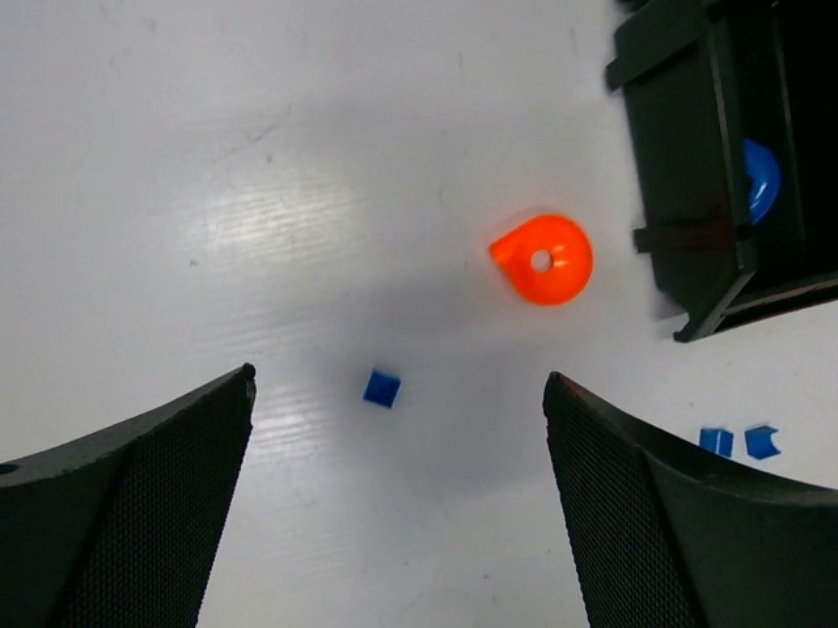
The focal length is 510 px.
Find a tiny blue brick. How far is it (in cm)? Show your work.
Pixel: (381, 387)
Edge pixels: (377, 404), (387, 375)
Span in the image = √((387 − 377)² + (404 − 375)²) = 31 px
True span ≈ 1.7 cm
Depth = focal length × true span ÷ span in the image = 510 × 1.7 ÷ 31 = 28.0 cm
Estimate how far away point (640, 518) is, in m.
0.08
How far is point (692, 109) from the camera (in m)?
0.23
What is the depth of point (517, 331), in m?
0.29
